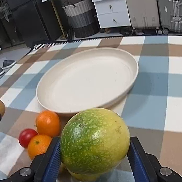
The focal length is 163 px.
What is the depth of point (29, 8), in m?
1.77
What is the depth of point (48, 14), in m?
1.87
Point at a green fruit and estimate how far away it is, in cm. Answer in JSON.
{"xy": [94, 146], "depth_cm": 9.1}
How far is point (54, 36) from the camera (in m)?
2.09
